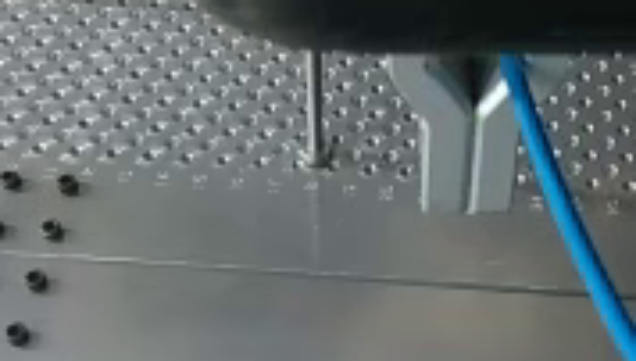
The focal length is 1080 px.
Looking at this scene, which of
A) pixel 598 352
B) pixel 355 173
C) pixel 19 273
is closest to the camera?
pixel 598 352

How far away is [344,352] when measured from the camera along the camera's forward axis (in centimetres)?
51.7

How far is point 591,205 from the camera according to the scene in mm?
569

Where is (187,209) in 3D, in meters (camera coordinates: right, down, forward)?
(-0.068, 0.015, 0.573)

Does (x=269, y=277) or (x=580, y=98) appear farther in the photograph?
(x=580, y=98)

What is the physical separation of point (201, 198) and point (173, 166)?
0.027m

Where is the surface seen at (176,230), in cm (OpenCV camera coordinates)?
(-7.2, 2.5, 56.4)

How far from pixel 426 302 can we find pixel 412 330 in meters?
0.018

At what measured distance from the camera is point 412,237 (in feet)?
1.831

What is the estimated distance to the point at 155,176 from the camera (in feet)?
1.922

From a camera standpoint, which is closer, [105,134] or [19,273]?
[19,273]

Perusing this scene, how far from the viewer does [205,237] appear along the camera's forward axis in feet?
1.839

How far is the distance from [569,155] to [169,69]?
0.235 meters

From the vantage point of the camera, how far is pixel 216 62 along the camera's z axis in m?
0.639

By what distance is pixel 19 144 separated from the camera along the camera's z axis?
0.602 m

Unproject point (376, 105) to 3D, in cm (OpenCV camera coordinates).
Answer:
(3.4, -4.3, 61.7)

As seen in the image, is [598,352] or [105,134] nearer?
[598,352]

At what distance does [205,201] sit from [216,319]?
7.2cm

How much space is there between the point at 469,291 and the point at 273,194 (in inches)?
4.59

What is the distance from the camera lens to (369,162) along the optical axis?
23.25 inches

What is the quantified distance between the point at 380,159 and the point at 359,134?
2.1 centimetres

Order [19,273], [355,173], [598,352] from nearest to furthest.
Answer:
[598,352], [19,273], [355,173]

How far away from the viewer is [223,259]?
0.552 meters
